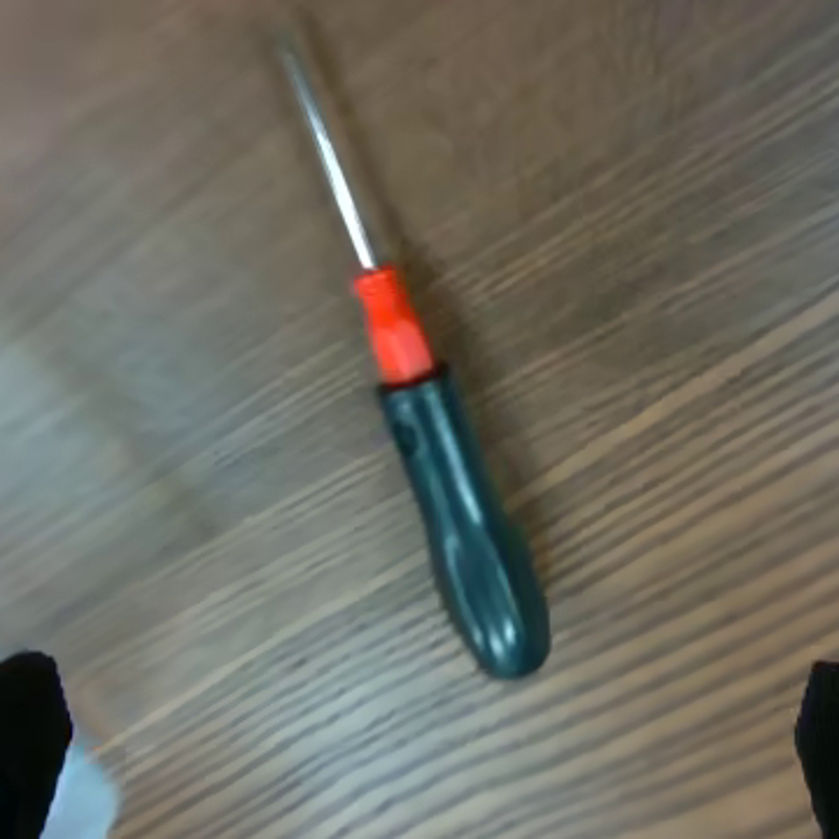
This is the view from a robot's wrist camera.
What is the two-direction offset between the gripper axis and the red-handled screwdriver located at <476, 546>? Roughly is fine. 1 centimeter right, 2 centimeters down
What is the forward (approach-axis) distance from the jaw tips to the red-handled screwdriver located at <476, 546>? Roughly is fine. 7 centimeters
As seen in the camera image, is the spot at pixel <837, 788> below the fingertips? yes
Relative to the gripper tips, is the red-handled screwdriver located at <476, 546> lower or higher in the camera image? higher
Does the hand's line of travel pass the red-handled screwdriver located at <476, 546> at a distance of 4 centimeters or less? yes
